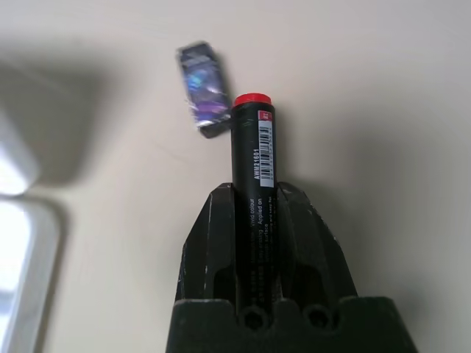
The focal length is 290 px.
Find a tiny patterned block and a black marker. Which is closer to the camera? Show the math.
Tiny patterned block: at (202, 93), depth ≈ 13.5 cm
Black marker: at (255, 169), depth ≈ 11.5 cm
Compare the depths: 11.5 < 13.5
Closer to the camera: black marker
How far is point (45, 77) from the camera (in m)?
0.156
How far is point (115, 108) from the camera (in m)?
0.148
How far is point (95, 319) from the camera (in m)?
0.133
